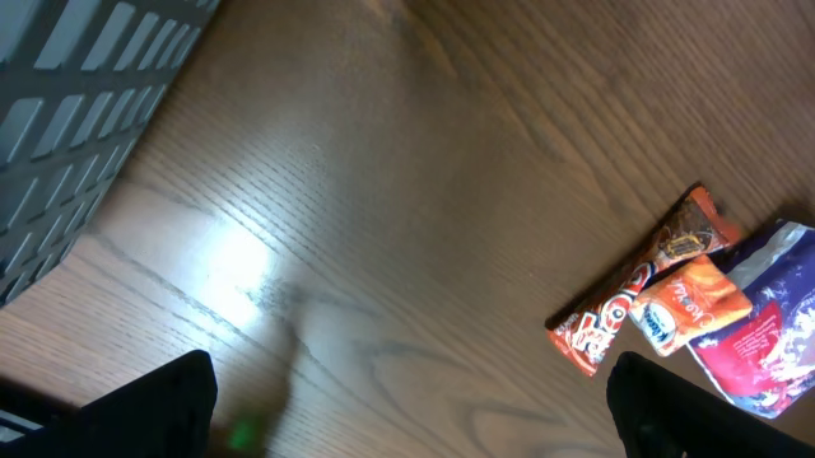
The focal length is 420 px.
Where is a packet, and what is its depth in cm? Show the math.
Position in the image: (694, 233)
Endpoints: (563, 354), (716, 212)
Size in the image = √((716 - 563)² + (354 - 212)²) = 209 px
True size ≈ 17.0 cm
Depth = focal length × true size / size in the image = 420 × 17.0 / 209 = 34.2 cm
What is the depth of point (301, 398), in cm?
35.7
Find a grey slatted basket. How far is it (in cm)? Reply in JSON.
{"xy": [94, 52], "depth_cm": 13.6}
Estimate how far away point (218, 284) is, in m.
0.317
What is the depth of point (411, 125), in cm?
29.9
